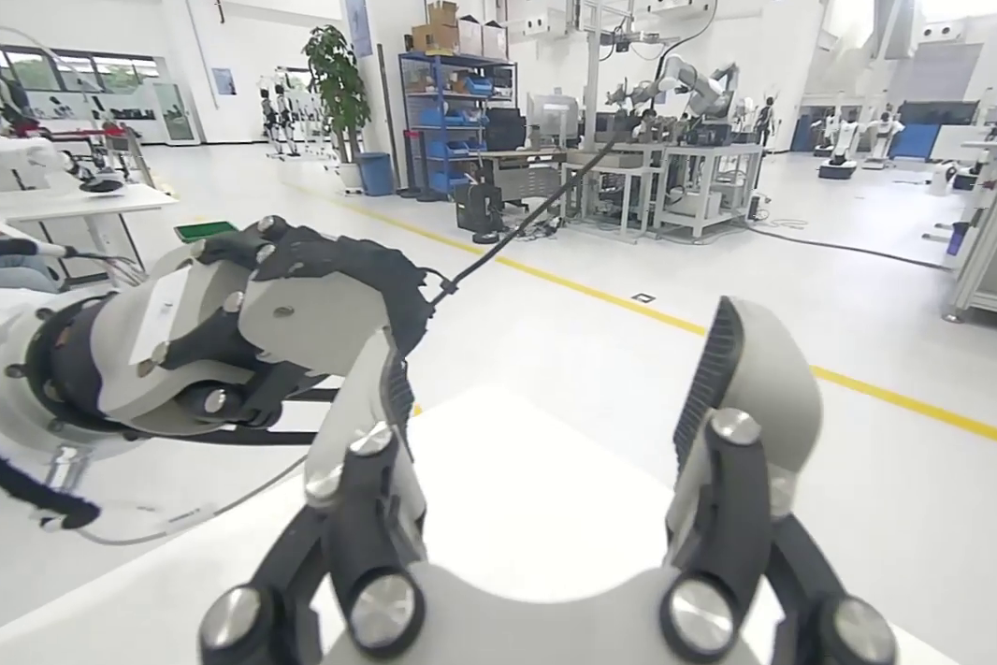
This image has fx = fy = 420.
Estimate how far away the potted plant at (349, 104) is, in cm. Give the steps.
True span ≈ 50.3 cm
Edge pixels: (323, 113), (367, 99)
Span in the image = √((367 - 323)² + (113 - 99)²) = 46 px
Depth = focal length × true span / span in the image = 420 × 50.3 / 46 = 459.3 cm
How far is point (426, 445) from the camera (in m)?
0.522
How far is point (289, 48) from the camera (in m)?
5.637
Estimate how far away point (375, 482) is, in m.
0.077
